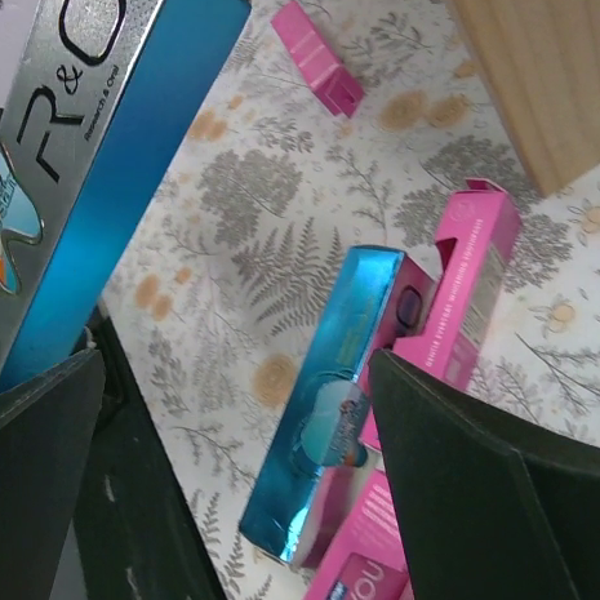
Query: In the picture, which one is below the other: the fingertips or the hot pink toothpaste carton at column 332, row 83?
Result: the fingertips
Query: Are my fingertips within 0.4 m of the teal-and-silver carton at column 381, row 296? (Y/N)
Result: Y
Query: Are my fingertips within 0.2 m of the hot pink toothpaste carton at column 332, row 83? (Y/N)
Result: N
